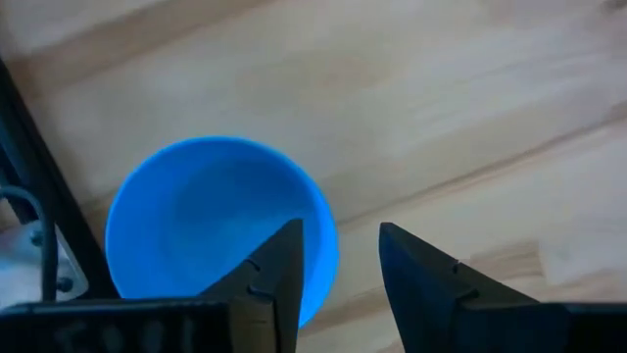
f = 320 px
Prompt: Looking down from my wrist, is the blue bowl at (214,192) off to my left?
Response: yes

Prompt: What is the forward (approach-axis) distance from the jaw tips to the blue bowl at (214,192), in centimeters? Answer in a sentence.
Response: The approach depth from the fingertips to the blue bowl at (214,192) is about 9.1 centimeters.

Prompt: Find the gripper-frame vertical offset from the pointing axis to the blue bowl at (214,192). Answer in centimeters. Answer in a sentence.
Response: For the arm to point straight at the blue bowl at (214,192), its up/down shift in the end effector's frame is 2.2 centimeters down.

